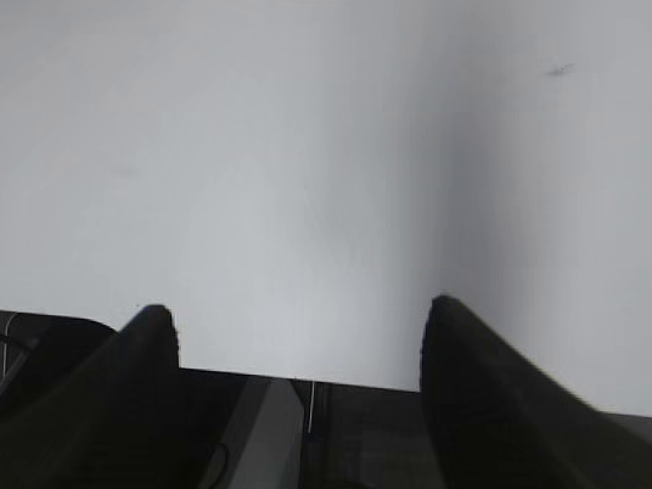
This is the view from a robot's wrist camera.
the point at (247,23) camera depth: 327 millimetres
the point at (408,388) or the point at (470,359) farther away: the point at (408,388)
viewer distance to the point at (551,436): 76 millimetres
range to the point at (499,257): 335 millimetres
